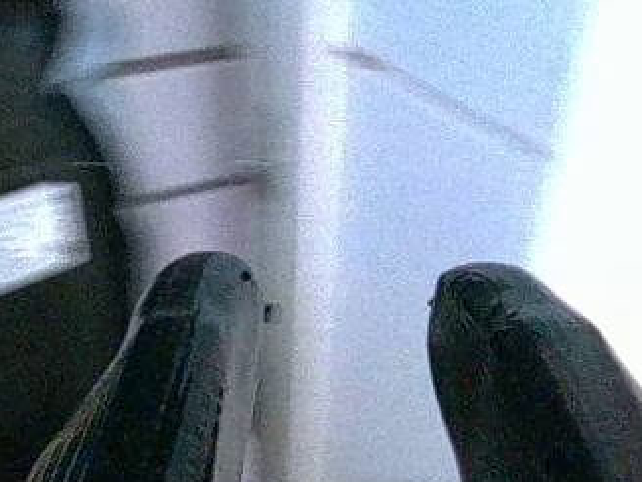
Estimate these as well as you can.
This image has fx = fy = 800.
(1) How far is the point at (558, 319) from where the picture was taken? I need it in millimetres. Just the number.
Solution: 79
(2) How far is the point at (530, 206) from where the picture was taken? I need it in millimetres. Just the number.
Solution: 272
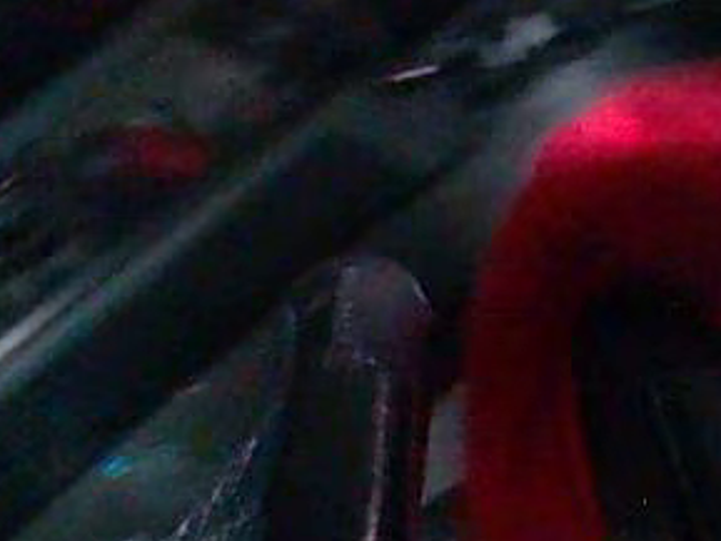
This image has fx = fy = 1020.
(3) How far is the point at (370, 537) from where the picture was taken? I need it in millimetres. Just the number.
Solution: 65
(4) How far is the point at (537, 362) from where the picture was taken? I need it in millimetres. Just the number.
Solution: 97
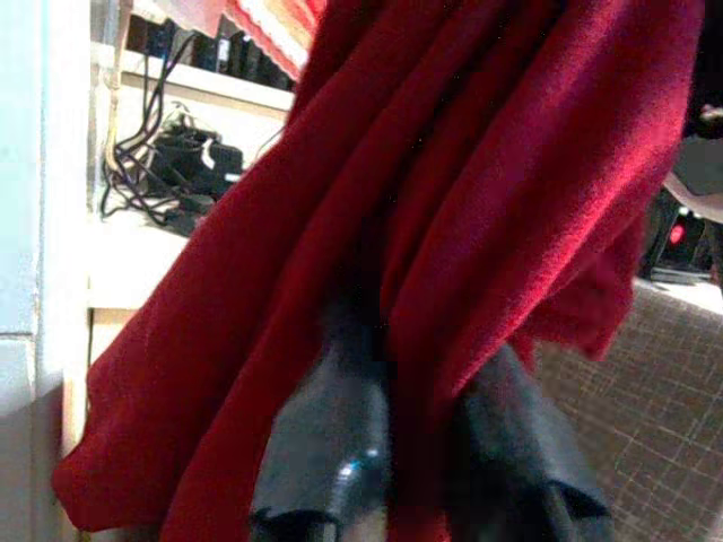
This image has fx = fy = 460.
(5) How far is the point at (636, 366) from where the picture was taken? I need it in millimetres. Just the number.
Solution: 501
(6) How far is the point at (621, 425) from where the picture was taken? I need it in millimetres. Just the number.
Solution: 495
